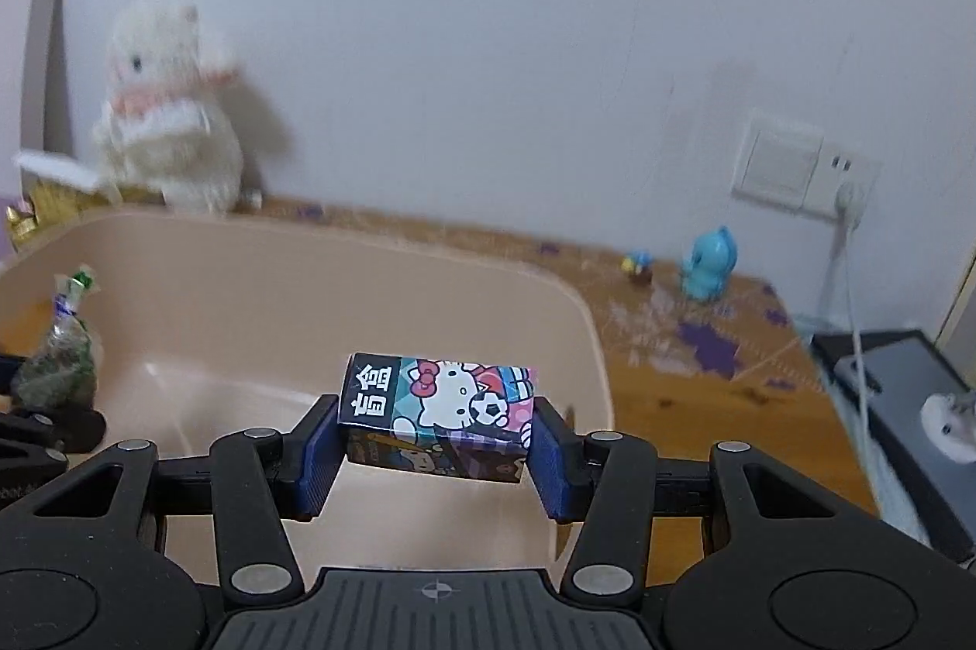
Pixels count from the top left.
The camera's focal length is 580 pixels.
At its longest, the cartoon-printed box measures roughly 4.2 centimeters.
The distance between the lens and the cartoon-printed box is 12.4 centimeters.
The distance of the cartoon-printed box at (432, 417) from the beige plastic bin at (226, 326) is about 25.0 centimeters.
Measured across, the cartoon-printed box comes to 2.7 centimeters.
